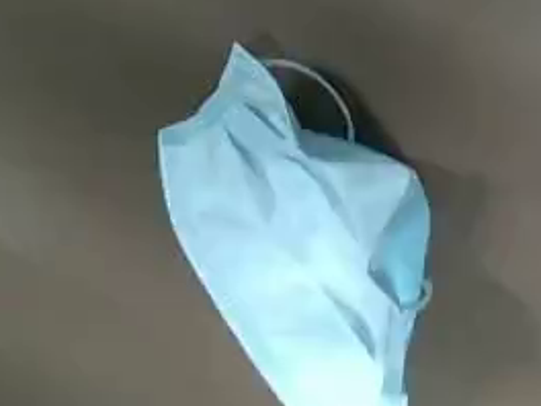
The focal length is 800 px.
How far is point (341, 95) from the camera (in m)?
0.310
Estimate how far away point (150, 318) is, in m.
0.405
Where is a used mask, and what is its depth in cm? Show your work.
Location: (304, 224)
Edge pixels: (204, 103), (404, 360)
Size in the image = √((404 − 204)² + (360 − 103)²) = 326 px
True size ≈ 12.9 cm
Depth = focal length × true size ÷ size in the image = 800 × 12.9 ÷ 326 = 31.7 cm
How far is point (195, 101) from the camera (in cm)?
33.1
